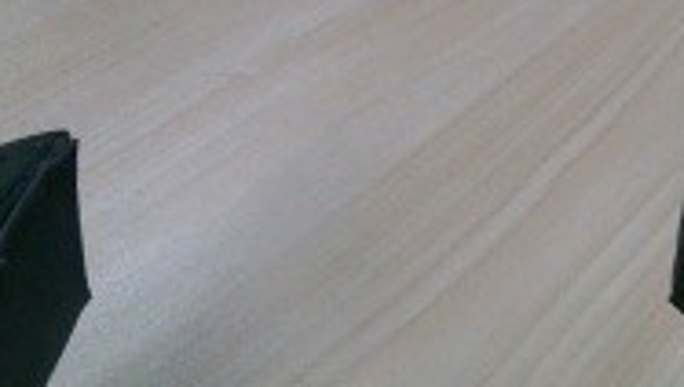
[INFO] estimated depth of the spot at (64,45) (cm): 17.0
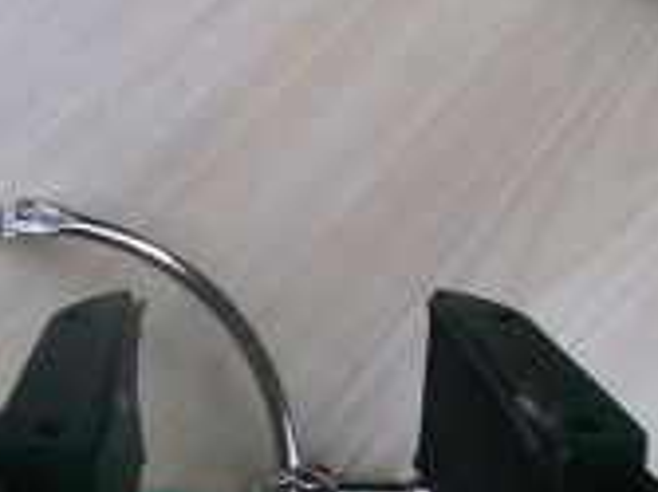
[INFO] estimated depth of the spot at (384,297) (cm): 16.6
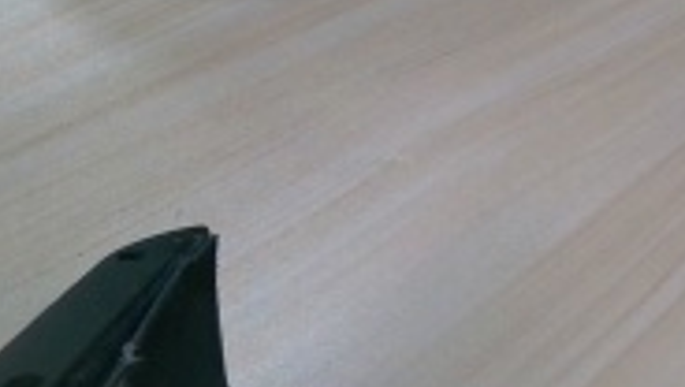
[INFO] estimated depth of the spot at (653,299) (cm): 17.9
